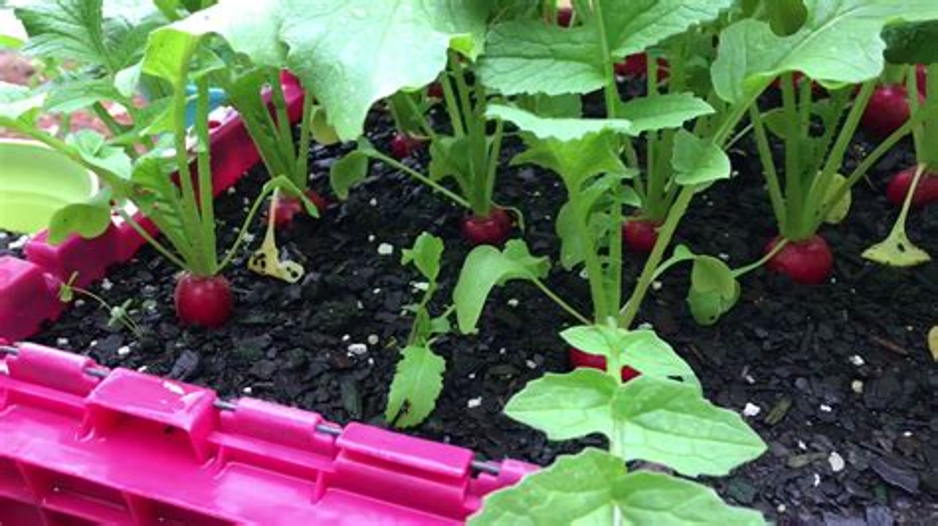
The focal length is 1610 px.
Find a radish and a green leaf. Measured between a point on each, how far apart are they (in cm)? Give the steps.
Radish: pixel (598, 362), depth ≈ 62.8 cm
Green leaf: pixel (640, 420), depth ≈ 49.9 cm
Offset in the image plane ≈ 1.0 cm
Depth offset = 62.8 - 49.9 = 12.9 cm
Straight-line distance = √(offset in the image plane² + depth offset²) = √(1.0² + 12.9²) = 12.9 cm
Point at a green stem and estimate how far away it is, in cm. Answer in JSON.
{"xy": [204, 178], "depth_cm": 66.0}
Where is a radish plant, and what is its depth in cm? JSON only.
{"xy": [418, 345], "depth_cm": 63.1}
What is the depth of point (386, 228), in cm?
73.0
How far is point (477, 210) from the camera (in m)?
0.712
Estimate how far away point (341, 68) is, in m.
0.525
